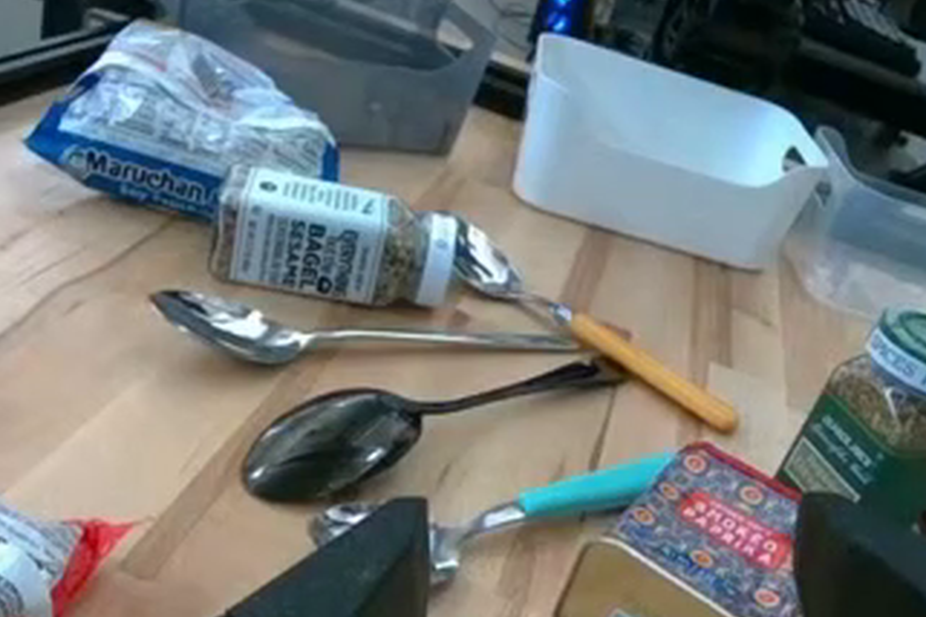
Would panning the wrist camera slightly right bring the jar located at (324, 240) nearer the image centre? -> no
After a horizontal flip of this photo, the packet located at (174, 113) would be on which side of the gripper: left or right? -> right
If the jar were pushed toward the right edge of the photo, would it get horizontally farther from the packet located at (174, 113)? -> yes
